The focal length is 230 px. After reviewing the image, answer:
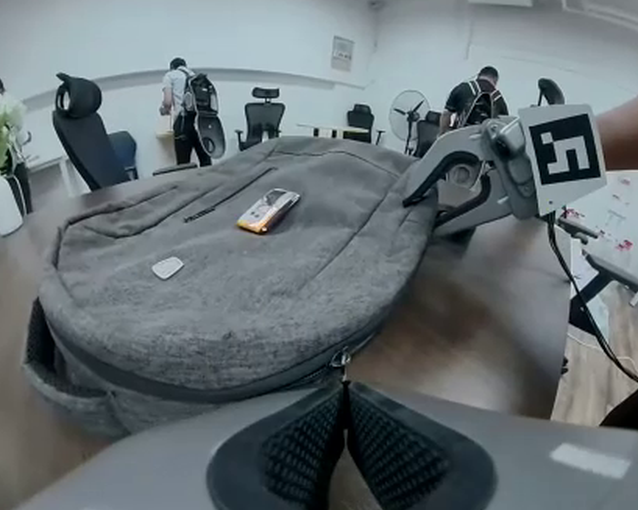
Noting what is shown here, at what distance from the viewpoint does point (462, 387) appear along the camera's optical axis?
0.421 feet

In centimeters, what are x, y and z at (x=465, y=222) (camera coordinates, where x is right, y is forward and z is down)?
(15.7, 22.6, -3.7)

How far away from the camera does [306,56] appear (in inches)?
114.15

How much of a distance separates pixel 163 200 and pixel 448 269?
35.2cm

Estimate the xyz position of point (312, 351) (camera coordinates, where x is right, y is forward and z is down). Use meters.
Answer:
(-0.004, 0.128, 0.055)

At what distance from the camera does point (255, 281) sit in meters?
0.17

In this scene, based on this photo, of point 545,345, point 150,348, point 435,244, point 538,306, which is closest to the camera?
point 150,348

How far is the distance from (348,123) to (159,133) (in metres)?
2.90

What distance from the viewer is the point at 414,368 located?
141 mm

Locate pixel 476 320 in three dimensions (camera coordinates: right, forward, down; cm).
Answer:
(14.0, 17.9, 5.8)

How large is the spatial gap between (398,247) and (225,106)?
3444 millimetres

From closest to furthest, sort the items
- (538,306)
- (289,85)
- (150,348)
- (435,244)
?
(150,348), (538,306), (435,244), (289,85)

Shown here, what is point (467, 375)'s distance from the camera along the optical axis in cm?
13.6

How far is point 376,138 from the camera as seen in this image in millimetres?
3848

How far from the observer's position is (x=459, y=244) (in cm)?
29.4

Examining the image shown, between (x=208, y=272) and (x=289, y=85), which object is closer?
(x=208, y=272)

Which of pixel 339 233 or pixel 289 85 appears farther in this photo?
pixel 289 85

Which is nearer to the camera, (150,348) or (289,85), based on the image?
(150,348)

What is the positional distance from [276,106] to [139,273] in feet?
10.14

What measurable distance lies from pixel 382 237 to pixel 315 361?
13.6cm

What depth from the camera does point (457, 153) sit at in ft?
0.69

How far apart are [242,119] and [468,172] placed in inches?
136.49

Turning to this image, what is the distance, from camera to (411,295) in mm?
202
